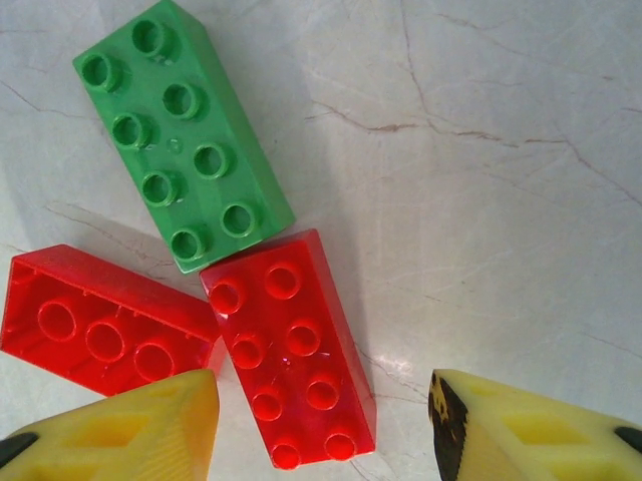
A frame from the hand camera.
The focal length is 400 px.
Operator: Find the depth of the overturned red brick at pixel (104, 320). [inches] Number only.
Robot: 4.4
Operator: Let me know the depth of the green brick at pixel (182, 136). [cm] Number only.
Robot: 9.8
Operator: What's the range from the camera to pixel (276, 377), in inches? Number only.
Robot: 4.2
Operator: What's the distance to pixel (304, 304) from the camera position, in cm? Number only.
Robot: 10.2
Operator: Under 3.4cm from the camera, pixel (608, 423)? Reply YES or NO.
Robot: NO
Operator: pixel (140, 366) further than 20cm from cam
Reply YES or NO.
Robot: NO
